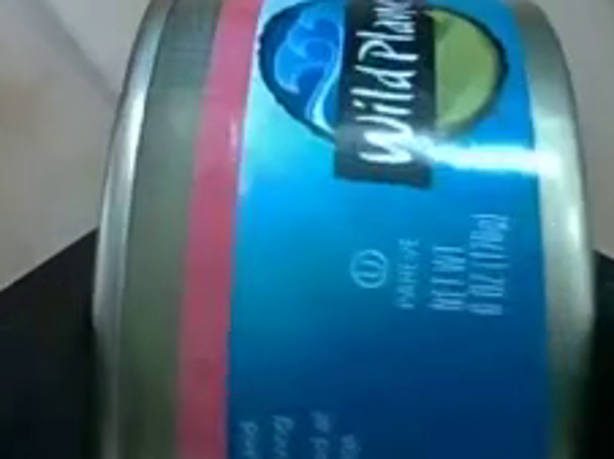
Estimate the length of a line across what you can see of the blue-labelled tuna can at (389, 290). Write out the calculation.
Actual size ≈ 4.5 cm
Edge pixels: (96, 290), (590, 290)
Size in pixels = 590 - 96 = 494 px
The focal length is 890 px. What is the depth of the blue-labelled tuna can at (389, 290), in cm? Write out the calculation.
Depth = focal length * actual size / size in pixels = 890 * 4.5 / 494 = 8.1 cm
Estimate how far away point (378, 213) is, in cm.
7.9
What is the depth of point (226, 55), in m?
0.089
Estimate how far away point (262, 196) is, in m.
0.080
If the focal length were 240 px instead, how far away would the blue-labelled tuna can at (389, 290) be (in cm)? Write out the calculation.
Depth = focal length * actual size / size in pixels = 240 * 4.5 / 494 = 2.2 cm
